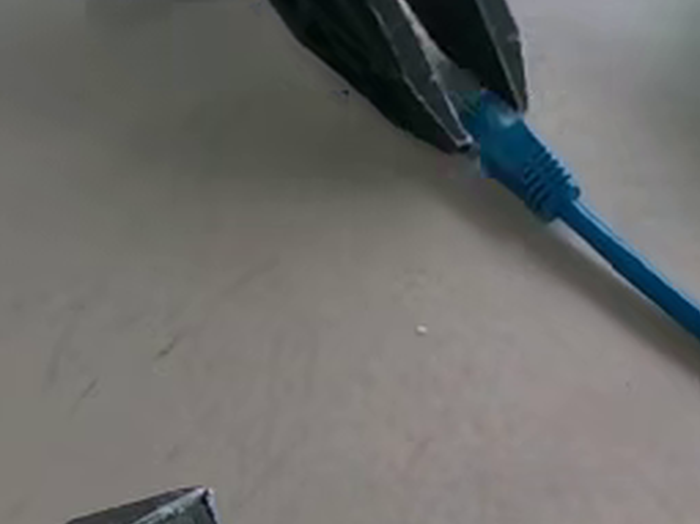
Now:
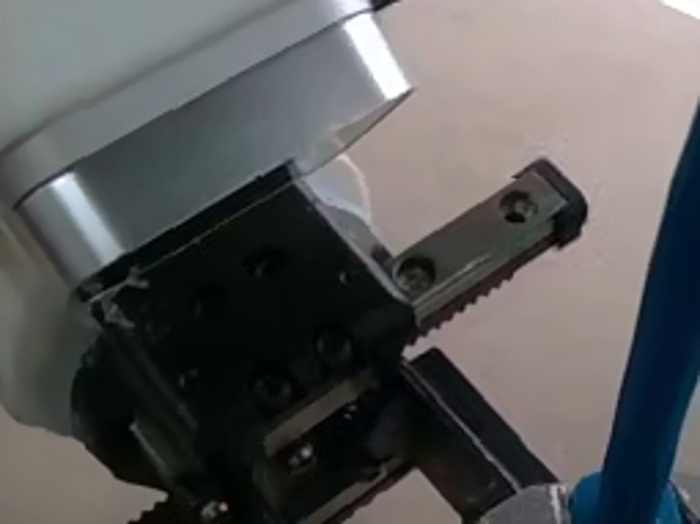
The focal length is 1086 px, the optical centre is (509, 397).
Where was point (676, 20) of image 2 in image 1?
out of view
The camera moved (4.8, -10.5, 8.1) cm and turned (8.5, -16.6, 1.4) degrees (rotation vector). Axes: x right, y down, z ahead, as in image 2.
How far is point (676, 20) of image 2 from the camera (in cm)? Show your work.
Match in image 1: out of view, so can't triangulate
Depth by eye ≈ 32.5 cm
